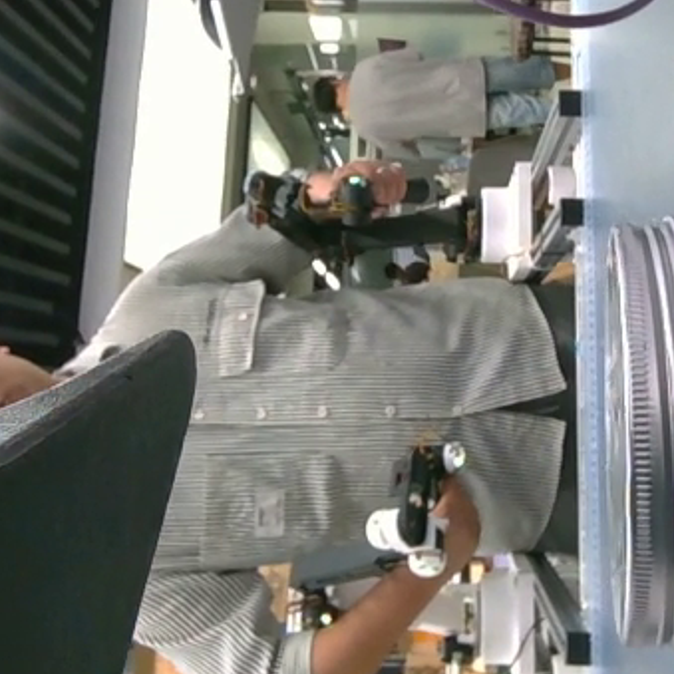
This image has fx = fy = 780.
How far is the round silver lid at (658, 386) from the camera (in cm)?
13.4
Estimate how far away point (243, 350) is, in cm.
104.3
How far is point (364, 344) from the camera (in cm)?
104.7
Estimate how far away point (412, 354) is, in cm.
103.8
